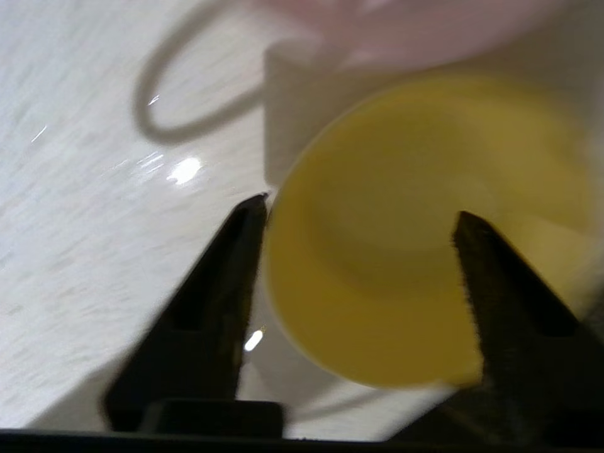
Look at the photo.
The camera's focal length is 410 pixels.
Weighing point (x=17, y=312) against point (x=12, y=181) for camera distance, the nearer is point (x=12, y=181).
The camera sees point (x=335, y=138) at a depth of 17.0 centimeters.
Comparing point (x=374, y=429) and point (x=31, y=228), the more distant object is point (x=374, y=429).
